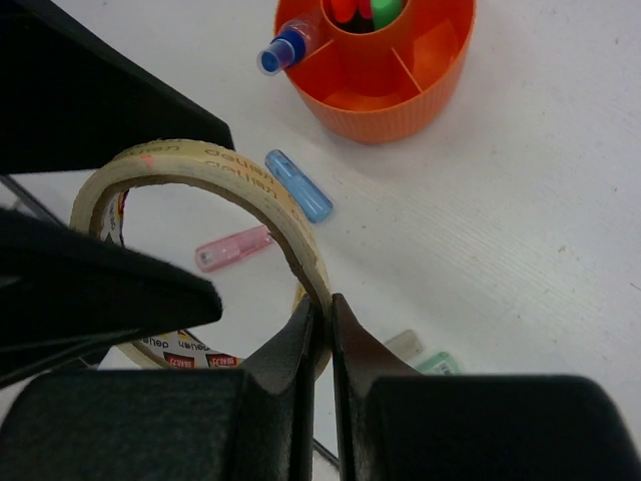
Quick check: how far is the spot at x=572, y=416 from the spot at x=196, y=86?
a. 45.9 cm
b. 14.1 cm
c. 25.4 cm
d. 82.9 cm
a
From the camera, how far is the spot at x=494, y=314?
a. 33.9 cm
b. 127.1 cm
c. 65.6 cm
a
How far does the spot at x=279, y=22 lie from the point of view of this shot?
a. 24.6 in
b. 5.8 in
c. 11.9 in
c
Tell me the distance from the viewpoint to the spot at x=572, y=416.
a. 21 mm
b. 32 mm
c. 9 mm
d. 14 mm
b
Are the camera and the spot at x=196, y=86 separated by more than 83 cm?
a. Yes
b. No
b
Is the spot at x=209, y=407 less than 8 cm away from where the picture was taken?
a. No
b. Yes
b
